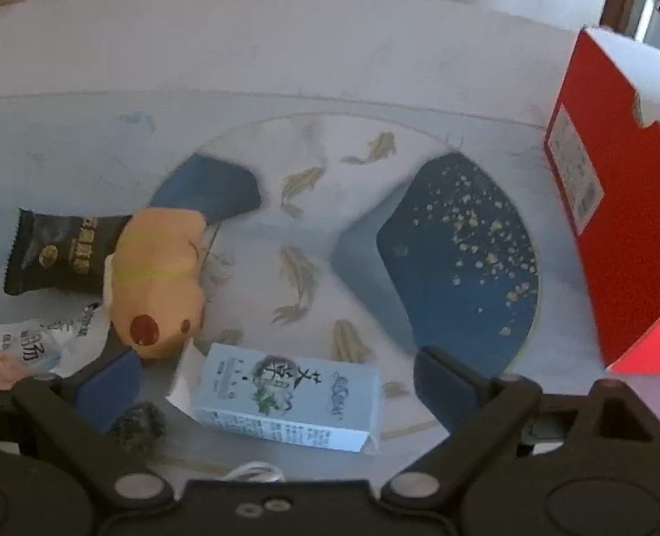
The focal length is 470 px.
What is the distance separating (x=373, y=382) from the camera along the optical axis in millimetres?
184

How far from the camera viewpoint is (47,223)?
0.735 ft

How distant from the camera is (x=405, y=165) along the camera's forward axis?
1.048 ft

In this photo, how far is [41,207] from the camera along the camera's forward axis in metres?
0.28

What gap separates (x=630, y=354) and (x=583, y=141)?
14.8cm

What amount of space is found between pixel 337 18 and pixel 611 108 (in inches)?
13.55

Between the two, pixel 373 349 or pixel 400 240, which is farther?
pixel 400 240

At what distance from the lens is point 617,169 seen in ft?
0.76

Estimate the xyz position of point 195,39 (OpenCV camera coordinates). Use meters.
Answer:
(-0.137, -0.240, 0.434)

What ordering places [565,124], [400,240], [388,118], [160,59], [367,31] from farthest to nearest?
[367,31] → [160,59] → [388,118] → [565,124] → [400,240]

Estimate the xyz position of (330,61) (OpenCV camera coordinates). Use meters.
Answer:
(0.003, -0.192, 0.408)

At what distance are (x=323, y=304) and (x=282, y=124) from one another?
0.16 metres

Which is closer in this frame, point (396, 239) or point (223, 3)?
point (396, 239)

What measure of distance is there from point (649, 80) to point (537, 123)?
0.374ft

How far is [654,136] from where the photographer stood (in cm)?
19.4

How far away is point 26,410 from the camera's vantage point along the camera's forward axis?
70mm

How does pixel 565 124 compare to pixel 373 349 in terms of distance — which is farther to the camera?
pixel 565 124

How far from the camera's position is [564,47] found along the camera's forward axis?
0.49m

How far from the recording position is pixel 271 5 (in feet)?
1.62

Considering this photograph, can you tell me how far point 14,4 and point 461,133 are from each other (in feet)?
2.41

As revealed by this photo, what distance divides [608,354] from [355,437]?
155 millimetres

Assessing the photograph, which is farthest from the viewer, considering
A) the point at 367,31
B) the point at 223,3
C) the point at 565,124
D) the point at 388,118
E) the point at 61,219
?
the point at 223,3

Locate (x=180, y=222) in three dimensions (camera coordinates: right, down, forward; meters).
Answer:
(-0.072, -0.022, 0.218)
